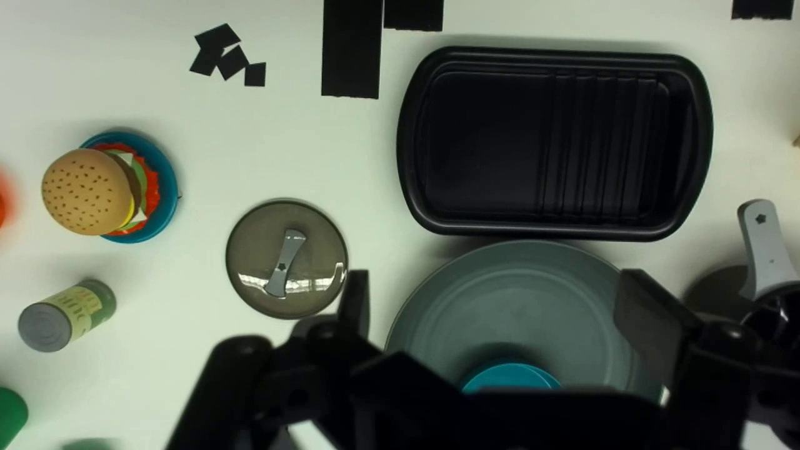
Prompt: If the image were rotated 90 degrees clockwise, would the lid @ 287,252 be above or below the burger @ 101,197?
Response: below

Prompt: Moving the center of a region of interest from the burger over to the lid, is the horizontal move to the left or right?
Response: right

Prompt: If the blue plate @ 132,139 were slid straight up to the top edge of the photo, would it still be in the right half?
Response: no

Prompt: Suppose the blue plate @ 132,139 gets bumped rightward in the photo. Does that move it toward the centre?
Response: yes

